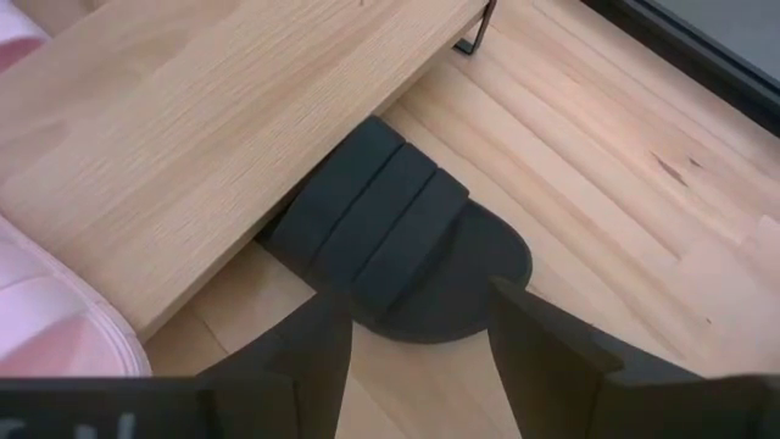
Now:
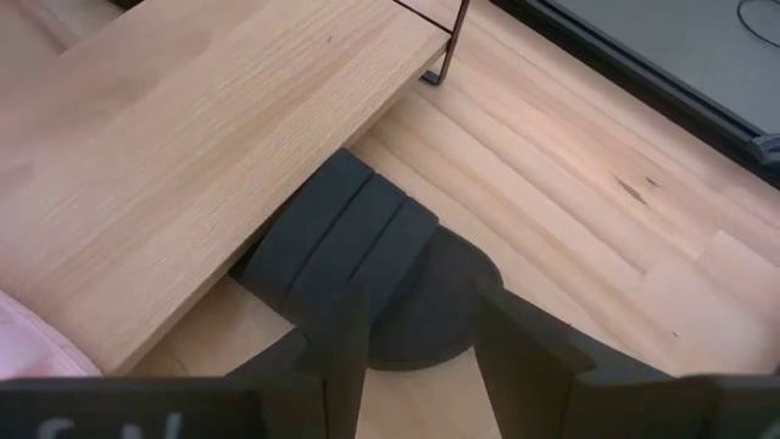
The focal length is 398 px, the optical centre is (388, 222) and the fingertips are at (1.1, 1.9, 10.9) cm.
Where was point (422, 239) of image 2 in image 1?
[451, 211]
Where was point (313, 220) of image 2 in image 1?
[342, 187]
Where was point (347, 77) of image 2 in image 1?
[380, 42]
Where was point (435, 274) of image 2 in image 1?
[463, 248]
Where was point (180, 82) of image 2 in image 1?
[210, 42]
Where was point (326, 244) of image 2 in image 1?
[354, 212]
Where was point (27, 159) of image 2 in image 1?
[60, 118]
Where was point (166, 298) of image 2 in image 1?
[191, 262]
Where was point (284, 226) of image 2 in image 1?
[313, 191]
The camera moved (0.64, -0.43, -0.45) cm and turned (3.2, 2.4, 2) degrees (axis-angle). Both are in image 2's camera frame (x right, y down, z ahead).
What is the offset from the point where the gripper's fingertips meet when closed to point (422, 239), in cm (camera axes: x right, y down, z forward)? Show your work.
In image 1: (451, 211)
Lens distortion: small
Without the rotation = (451, 211) rotated by (-3.2, -2.4, -2) degrees = (434, 231)
Disparity in x = 434 − 422 = 12 px
Pixels from centre = 434 − 388 = 46 px
Depth = (focal length × move right − pixels from centre × move ahead) / disparity = (398 × 0.64 − 46 × (-0.45)) / 12 = (254.72 − (-20.7)) / 12 = 275.42 / 12 = 23.0 cm
Right of the camera = (x − centre x) × depth / focal length = (422 − 388) × 23.0 / 398 = 2.0 cm
Down from the camera = (y − centre y) × depth / focal length = (239 − 222) × 23.0 / 398 = 1.0 cm
From the fingertips = (right, down, depth) − fingertips = (2.0, 1.0, 23.0) − (1.1, 1.9, 10.9) = (0.9, -0.9, 12.1) cm
Between the fingers? no
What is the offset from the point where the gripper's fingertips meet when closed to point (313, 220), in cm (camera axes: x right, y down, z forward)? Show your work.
In image 1: (342, 187)
Lens distortion: small
Without the rotation = (342, 187) rotated by (-3.2, -2.4, -2) degrees = (324, 211)
Disparity in x = 324 − 313 = 11 px
Pixels from centre = 324 − 388 = -64 px
Depth = (focal length × move right − pixels from centre × move ahead) / disparity = (398 × 0.64 − (-64) × (-0.45)) / 11 = (254.72 − 28.8) / 11 = 225.92 / 11 = 20.5 cm
Right of the camera = (x − centre x) × depth / focal length = (313 − 388) × 20.5 / 398 = -3.9 cm
Down from the camera = (y − centre y) × depth / focal length = (220 − 222) × 20.5 / 398 = -0.1 cm
From the fingertips = (right, down, depth) − fingertips = (-3.9, -0.1, 20.5) − (1.1, 1.9, 10.9) = (-5.0, -2.0, 9.6) cm
Between the fingers? no
